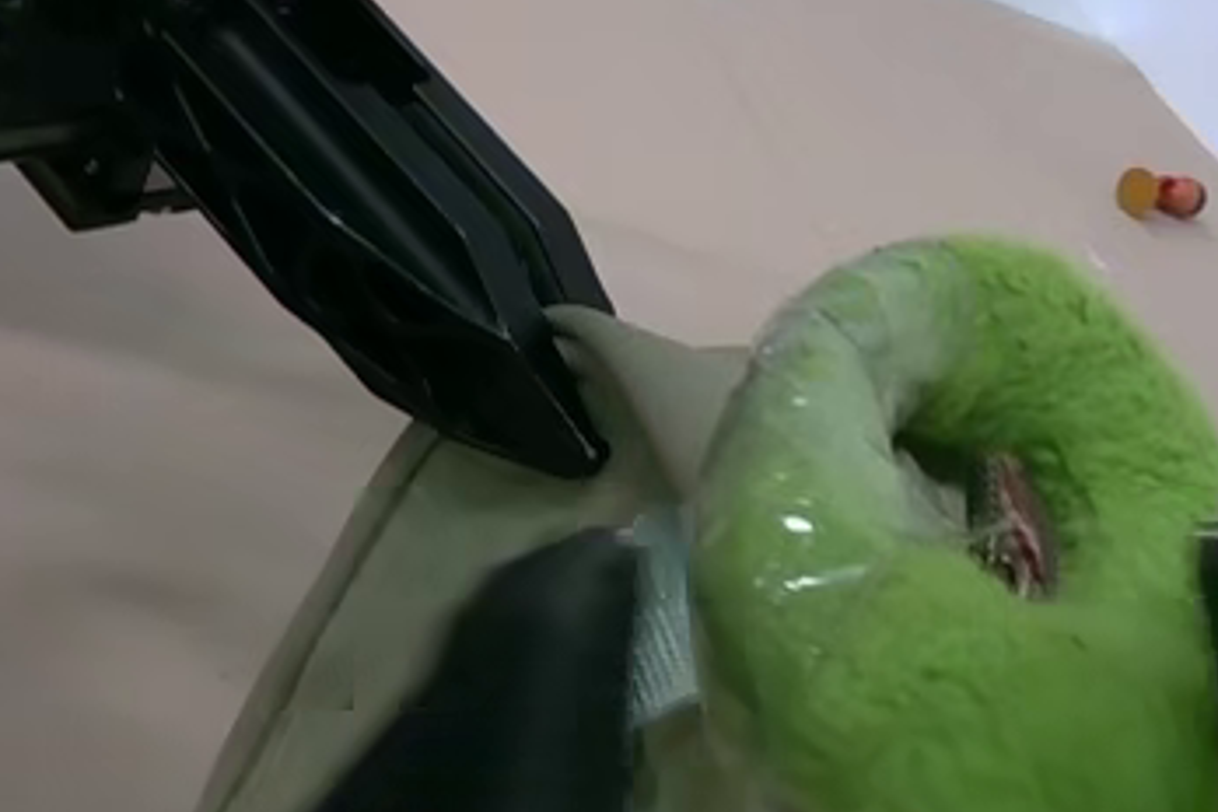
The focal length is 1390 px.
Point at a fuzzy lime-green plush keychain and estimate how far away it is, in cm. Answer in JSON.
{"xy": [967, 684], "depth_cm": 9.4}
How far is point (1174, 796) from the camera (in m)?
0.10
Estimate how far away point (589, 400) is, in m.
0.15
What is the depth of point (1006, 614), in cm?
9.9
